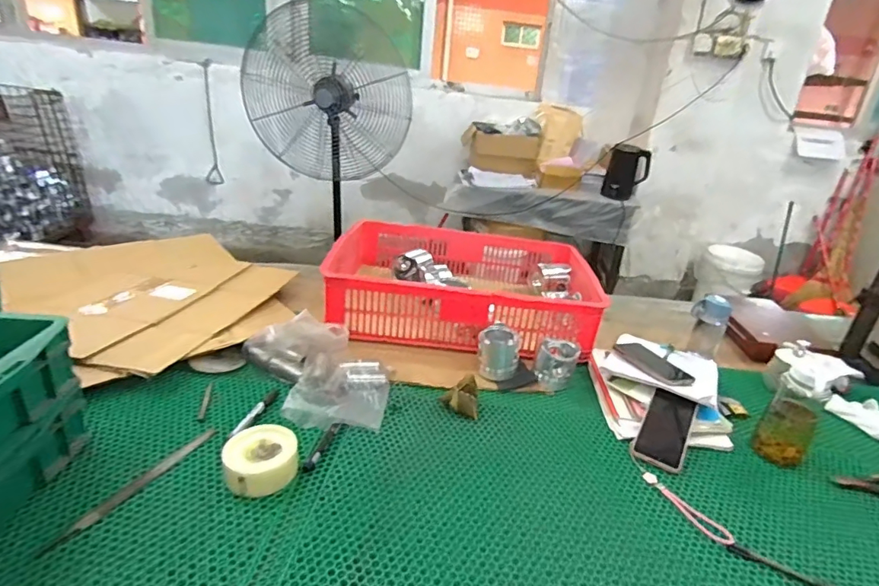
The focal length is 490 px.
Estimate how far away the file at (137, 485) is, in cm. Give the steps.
Opposite edges: (36, 557), (215, 431)
Real size parallel to the image plane ≈ 30.6 cm
Size in pixels = √((215 − 36)² + (557 − 431)²) = 219 px
Distance = focal length × real size ÷ size in pixels = 490 × 30.6 ÷ 219 = 68.5 cm
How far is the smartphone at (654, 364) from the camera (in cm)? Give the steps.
Opposite edges: (616, 343), (689, 385)
Real size parallel to the image plane ≈ 17.4 cm
Size in pixels = √((689 − 616)² + (385 − 343)²) = 84 px
Distance = focal length × real size ÷ size in pixels = 490 × 17.4 ÷ 84 = 101.5 cm
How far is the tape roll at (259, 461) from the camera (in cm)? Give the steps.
Opposite edges: (221, 461), (298, 461)
Real size parallel to the image plane ≈ 11.0 cm
Size in pixels = 298 − 221 = 77 px
Distance = focal length × real size ÷ size in pixels = 490 × 11.0 ÷ 77 = 70.0 cm
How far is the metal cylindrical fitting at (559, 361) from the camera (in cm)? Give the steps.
Opposite edges: (563, 339), (545, 391)
Real size parallel to the image plane ≈ 11.0 cm
Size in pixels = √((563 − 545)² + (391 − 339)²) = 55 px
Distance = focal length × real size ÷ size in pixels = 490 × 11.0 ÷ 55 = 98.0 cm
